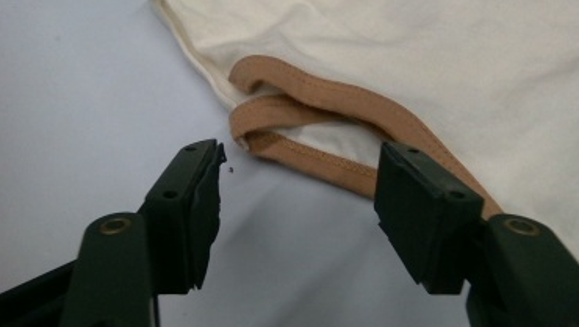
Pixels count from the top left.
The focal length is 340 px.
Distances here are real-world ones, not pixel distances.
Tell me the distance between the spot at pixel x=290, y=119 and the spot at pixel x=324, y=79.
2.6 cm.

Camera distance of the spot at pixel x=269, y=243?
11.1 cm.

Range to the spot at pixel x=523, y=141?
12.2 cm.

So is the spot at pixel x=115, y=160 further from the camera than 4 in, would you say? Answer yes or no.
Yes.

